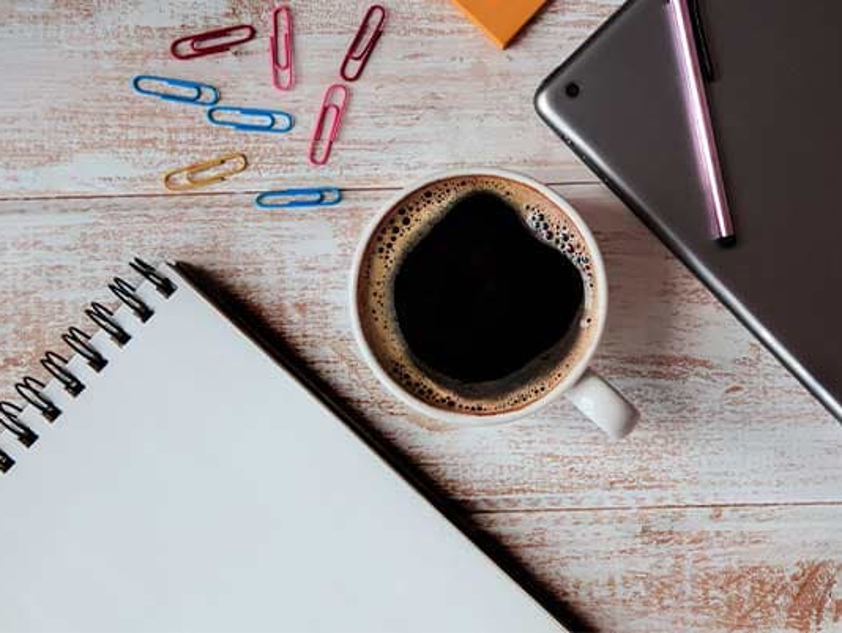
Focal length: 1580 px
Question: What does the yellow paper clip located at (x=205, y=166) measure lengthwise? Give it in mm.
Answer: ~33 millimetres

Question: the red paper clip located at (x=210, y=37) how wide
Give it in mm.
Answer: ~8 millimetres

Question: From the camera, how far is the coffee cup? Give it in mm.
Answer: ~581 millimetres

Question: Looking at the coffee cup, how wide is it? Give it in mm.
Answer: ~93 millimetres

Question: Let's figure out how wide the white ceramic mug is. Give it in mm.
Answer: ~85 millimetres

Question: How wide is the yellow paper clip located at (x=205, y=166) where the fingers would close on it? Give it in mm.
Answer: ~8 millimetres

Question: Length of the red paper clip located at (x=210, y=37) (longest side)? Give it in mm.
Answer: ~32 millimetres

